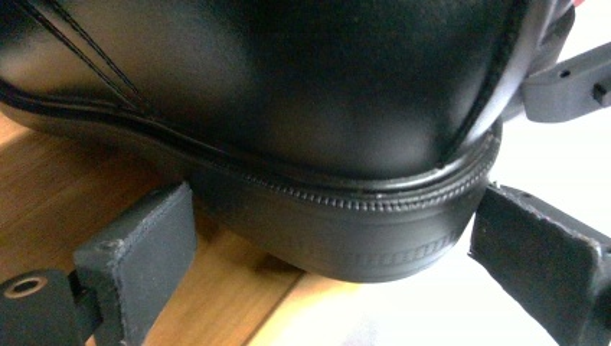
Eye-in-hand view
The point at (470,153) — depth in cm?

7.0cm

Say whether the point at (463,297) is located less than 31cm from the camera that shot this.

yes

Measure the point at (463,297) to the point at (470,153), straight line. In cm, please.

8.1cm

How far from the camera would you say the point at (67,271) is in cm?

12.1cm

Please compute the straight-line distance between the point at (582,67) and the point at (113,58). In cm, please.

13.7cm

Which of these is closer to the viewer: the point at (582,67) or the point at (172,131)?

the point at (172,131)

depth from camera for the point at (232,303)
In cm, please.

11.6cm

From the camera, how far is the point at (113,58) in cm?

6.8cm

